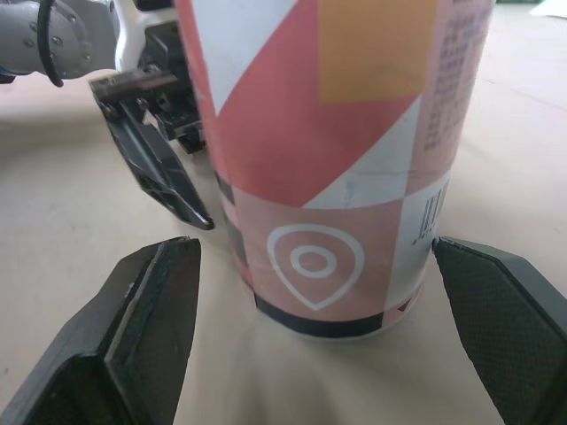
- nearer the camera? the surface at (93,36) or the surface at (462,287)
A: the surface at (93,36)
B: the surface at (462,287)
- B: the surface at (462,287)
- Tell me the distance from the viewpoint to the surface at (222,317).
A: 19 cm
B: 12 cm
- B: 12 cm
- What's the camera's distance to the surface at (141,223)?
A: 17 cm
B: 9 cm
- A: 17 cm
- Could you estimate how far the surface at (531,282) is from the camera?
A: 12 cm
B: 7 cm
- B: 7 cm
- Measure the straight-line distance from the surface at (93,36) to the surface at (411,225).
A: 24 cm
B: 11 cm
- A: 24 cm
- Need the camera-distance difference: the surface at (177,172) minus the surface at (411,225).
A: 5 cm
B: 10 cm
- A: 5 cm
